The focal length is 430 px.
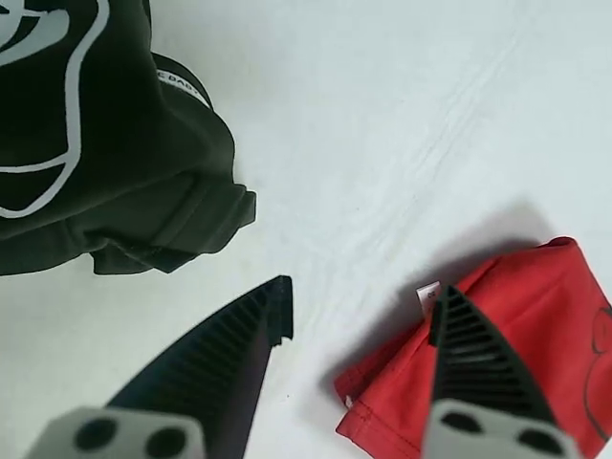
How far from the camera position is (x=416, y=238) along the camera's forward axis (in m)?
0.245

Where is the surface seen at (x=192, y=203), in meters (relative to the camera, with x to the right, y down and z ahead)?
(-0.040, -0.007, 0.161)

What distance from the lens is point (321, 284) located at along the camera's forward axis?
239mm

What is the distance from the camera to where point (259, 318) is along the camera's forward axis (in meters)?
0.114

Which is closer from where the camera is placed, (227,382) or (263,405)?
(227,382)

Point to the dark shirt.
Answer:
(106, 163)

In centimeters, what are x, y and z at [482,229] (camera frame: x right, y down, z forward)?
(10.5, 0.4, 25.2)

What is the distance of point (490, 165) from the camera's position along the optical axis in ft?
0.805

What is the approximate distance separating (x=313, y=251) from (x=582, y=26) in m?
0.195

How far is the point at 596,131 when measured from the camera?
255 mm

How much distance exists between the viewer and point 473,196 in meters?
0.247

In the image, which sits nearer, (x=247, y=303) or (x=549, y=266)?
(x=247, y=303)

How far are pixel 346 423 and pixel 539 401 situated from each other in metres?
0.167

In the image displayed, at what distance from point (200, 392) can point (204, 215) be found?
0.293ft

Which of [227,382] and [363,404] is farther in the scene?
[363,404]

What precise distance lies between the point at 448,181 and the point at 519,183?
0.148 ft

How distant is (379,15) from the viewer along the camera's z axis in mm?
218

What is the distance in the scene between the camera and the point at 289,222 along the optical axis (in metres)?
0.229

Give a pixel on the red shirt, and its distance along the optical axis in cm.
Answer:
(535, 326), 24.0 cm
